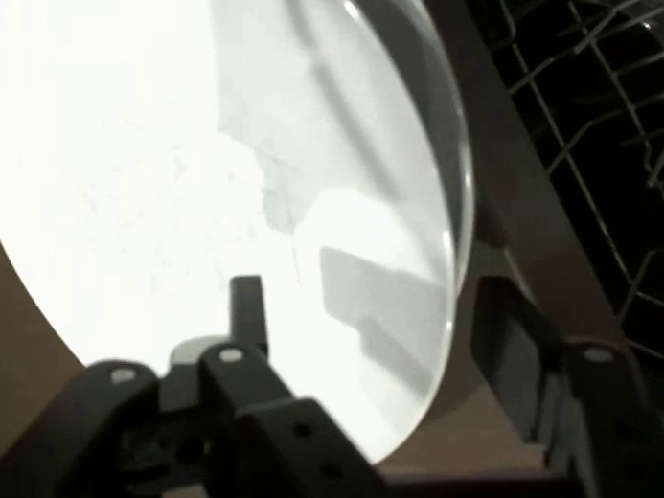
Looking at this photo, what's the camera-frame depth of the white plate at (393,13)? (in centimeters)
15.4 cm
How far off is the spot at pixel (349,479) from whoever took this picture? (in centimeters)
8.7 cm
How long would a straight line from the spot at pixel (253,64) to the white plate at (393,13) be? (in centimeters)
3.8 cm
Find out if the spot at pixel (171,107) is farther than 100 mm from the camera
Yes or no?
Yes
